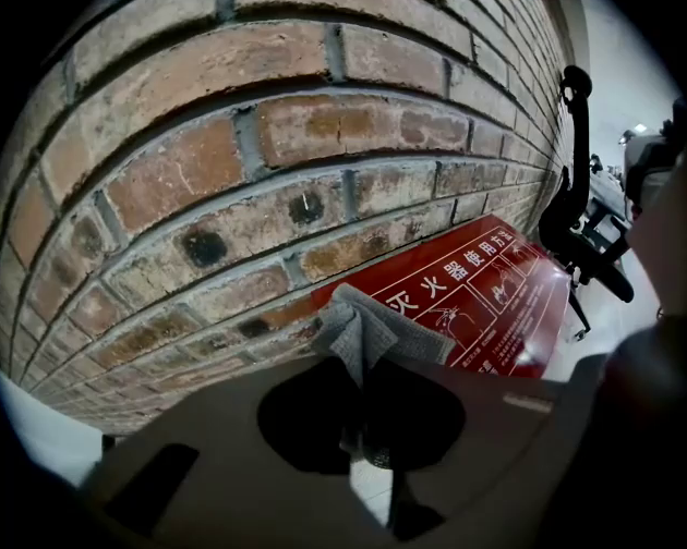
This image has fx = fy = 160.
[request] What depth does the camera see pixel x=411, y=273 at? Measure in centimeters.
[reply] 15.8 centimeters
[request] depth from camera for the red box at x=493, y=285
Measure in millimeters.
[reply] 138 millimeters
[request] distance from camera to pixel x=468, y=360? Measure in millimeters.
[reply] 100 millimeters
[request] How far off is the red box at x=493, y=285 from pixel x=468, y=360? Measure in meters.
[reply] 0.092 meters
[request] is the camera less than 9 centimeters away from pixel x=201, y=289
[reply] no
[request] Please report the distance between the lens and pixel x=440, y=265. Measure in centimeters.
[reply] 16.2 centimeters
